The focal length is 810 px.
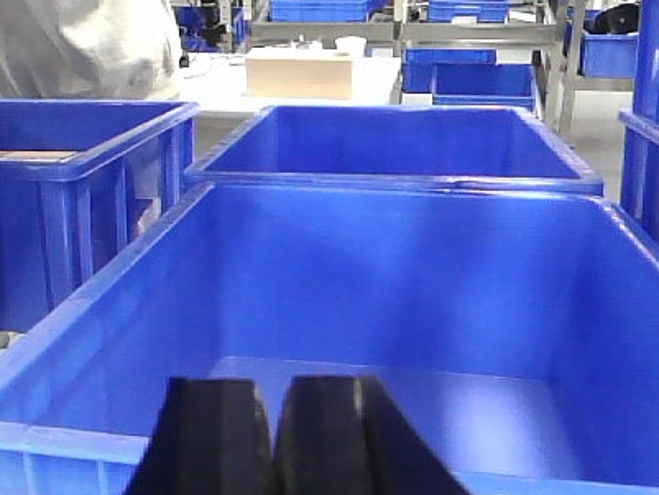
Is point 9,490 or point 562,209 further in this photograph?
point 562,209

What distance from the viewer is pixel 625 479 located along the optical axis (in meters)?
0.513

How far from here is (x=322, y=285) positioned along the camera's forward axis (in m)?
0.694

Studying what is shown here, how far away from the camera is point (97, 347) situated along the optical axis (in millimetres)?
423

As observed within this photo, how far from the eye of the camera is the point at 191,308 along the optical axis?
2.020 ft

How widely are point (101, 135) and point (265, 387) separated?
0.496 metres

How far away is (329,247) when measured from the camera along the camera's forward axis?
670mm

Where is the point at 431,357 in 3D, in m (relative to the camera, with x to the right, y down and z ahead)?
(0.086, 0.094, 0.711)

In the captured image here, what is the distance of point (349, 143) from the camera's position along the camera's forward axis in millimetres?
1052

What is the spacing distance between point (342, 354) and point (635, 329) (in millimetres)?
260

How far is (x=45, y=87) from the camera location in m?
1.219

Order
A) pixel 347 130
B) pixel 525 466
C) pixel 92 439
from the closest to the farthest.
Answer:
pixel 92 439 → pixel 525 466 → pixel 347 130

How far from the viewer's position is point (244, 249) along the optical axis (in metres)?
0.701

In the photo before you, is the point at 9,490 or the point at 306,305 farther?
the point at 306,305

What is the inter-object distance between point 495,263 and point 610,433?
0.517 feet

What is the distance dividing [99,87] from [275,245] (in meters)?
0.674

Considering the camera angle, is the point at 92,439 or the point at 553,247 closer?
the point at 92,439

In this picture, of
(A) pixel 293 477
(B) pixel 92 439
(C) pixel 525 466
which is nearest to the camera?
(A) pixel 293 477

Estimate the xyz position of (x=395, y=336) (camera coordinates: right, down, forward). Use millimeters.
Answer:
(55, 75, 699)

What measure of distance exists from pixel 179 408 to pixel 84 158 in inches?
25.13

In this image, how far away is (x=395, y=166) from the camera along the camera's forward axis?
1.050 meters

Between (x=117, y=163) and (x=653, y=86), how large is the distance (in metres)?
0.597

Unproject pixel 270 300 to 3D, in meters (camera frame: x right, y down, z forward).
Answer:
(-0.052, 0.046, 0.712)
